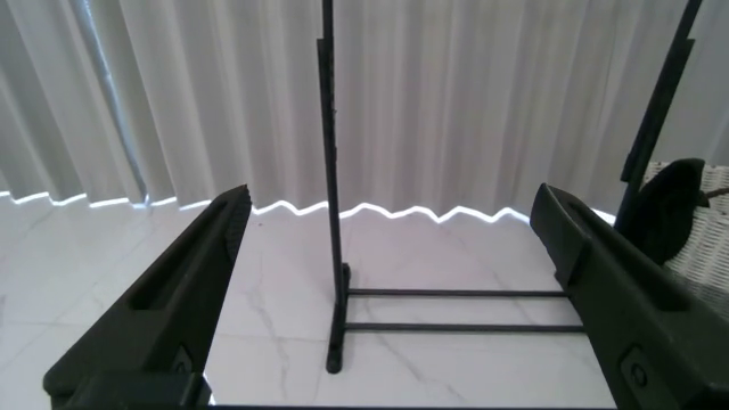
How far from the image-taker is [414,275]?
1.252 m

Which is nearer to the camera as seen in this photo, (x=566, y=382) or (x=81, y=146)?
(x=566, y=382)

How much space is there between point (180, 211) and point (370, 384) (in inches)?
44.77

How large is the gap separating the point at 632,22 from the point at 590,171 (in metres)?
0.524

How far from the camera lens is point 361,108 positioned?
1418 millimetres

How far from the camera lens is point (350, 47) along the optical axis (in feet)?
4.291

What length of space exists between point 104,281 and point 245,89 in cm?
82.7

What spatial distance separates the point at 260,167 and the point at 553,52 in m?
1.184

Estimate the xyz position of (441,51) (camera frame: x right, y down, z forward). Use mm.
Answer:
(283, -557, 1299)

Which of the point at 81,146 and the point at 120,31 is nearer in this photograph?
the point at 120,31

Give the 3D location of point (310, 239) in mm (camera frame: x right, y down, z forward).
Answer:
(-199, 123, 1424)

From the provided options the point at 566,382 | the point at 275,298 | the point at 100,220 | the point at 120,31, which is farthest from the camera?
the point at 100,220

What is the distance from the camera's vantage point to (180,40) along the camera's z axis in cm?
129.6

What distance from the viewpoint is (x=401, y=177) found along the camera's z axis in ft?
4.999

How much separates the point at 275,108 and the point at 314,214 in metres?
0.461

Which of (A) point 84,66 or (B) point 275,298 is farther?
(A) point 84,66

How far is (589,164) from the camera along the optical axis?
141.6 centimetres

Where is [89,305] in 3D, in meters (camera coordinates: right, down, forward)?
(-0.840, 0.301, 1.120)

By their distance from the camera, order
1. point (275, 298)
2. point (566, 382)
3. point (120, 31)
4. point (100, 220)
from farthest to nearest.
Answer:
point (100, 220) > point (120, 31) > point (275, 298) > point (566, 382)

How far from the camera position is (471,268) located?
128.1 cm

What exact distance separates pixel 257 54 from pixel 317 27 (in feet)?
0.779

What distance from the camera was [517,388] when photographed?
2.908 ft

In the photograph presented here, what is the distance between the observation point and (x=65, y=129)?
149.2cm
